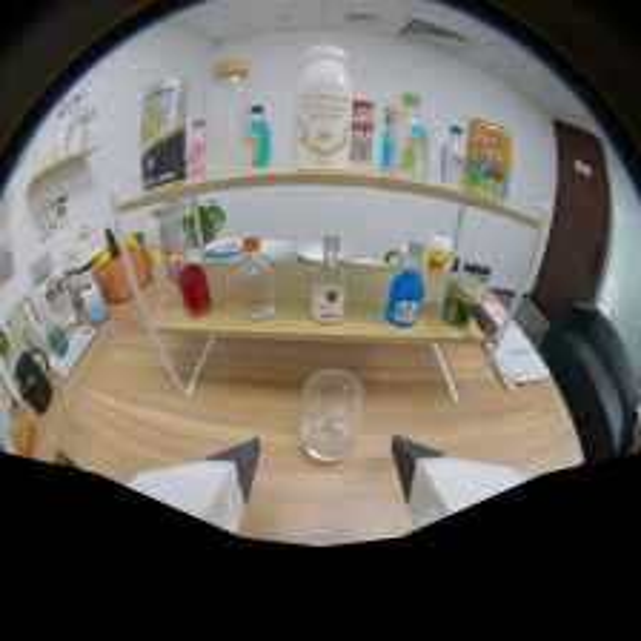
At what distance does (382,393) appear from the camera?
405 millimetres

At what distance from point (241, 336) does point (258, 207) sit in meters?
1.911

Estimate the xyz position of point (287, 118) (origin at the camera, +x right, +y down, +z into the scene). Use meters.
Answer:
(-0.253, -1.560, 1.416)

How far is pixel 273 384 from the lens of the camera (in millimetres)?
416

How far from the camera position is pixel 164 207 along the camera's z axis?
3.608 feet

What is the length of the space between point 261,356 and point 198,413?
0.544 feet

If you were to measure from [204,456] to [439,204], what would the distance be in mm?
2260

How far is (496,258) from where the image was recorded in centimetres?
204.2

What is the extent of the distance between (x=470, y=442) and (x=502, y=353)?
247 millimetres

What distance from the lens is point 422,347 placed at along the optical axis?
0.498 meters

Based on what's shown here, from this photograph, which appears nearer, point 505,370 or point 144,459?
point 144,459

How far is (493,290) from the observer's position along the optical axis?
2256 mm

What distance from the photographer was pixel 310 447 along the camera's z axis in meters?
0.278

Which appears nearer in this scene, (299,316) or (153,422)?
(299,316)

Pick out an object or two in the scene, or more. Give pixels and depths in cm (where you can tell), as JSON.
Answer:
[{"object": "light wooden table", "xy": [173, 416], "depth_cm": 34.3}, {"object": "dark printed pouch", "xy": [164, 133]}, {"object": "tall white plastic jar", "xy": [324, 107]}, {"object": "clear round glass bottle", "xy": [256, 281]}, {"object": "wooden lid", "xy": [233, 67]}, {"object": "red label", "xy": [330, 284], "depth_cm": 26.1}]

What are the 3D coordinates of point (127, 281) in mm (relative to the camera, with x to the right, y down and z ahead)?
(-599, -125, 594)

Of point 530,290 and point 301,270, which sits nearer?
point 301,270

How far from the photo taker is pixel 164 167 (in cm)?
17.8
